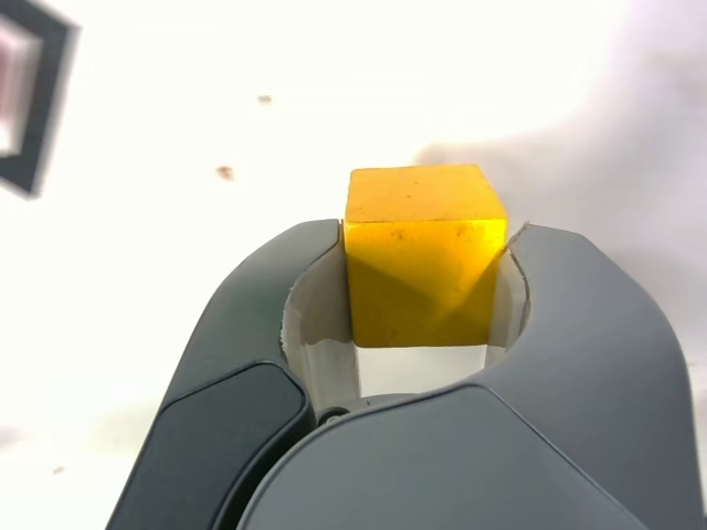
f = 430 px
Between the yellow cube @ (423, 252) and the spot at pixel (95, 442), the one lying at greater depth is the spot at pixel (95, 442).
The spot at pixel (76, 260) sits 0.24 m from the camera.
The camera is separated from the spot at pixel (59, 308) by 0.26 m.
Relative to the camera, the spot at pixel (154, 345) sits at a depth of 0.27 m.
Between the yellow cube @ (423, 252) and the spot at pixel (154, 345), the distance is 0.22 m.
Relative to the camera, the spot at pixel (426, 25) sits at a depth of 0.16 m.
As far as I can tell, the spot at pixel (383, 163) is 0.19 m from the camera.
